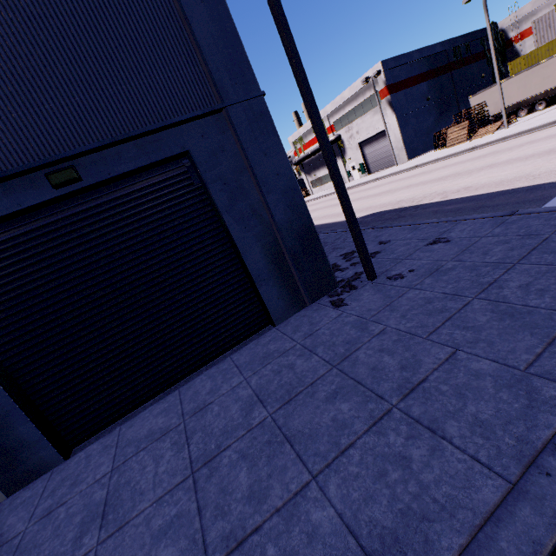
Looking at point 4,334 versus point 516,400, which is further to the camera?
point 4,334

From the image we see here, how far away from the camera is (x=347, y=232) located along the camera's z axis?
12.8 meters

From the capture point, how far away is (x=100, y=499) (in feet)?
13.1

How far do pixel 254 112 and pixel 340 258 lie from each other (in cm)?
533

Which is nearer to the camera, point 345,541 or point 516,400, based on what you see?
point 345,541

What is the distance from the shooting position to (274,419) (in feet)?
13.2

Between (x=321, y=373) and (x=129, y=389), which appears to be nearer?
(x=321, y=373)

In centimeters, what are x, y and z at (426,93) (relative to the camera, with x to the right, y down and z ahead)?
(1792, -2220, 3344)

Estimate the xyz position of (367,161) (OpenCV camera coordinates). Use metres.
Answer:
(12.50, -16.25, 38.66)

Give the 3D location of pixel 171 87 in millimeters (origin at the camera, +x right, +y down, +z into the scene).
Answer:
(-2137, -3829, 5582)

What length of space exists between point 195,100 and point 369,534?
23.7 feet

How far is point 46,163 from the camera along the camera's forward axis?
4.74m

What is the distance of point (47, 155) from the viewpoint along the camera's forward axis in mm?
4902

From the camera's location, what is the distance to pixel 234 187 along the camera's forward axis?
628cm

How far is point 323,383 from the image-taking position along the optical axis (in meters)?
4.27

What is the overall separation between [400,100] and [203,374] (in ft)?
123

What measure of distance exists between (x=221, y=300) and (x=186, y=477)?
12.1 feet

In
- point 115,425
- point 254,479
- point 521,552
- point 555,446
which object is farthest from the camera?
point 115,425

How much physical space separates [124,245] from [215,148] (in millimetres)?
2825

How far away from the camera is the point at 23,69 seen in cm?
468

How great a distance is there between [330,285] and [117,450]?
5626 mm

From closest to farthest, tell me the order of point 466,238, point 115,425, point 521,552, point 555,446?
point 521,552
point 555,446
point 115,425
point 466,238

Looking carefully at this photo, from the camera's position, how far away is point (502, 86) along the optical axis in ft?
91.6
